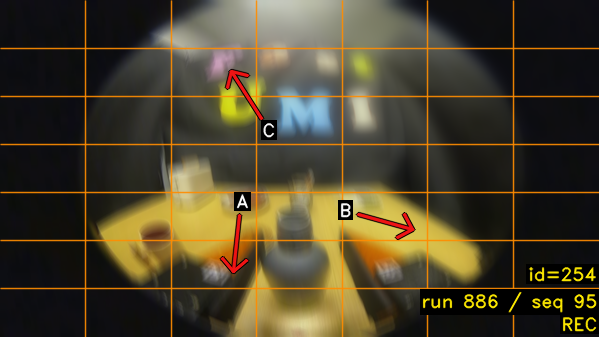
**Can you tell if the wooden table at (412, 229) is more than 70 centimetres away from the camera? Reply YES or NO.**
NO.

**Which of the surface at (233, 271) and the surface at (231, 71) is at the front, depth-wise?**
The surface at (233, 271).

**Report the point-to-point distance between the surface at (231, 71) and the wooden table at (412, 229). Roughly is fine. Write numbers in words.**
One hundred thirty-nine centimetres.

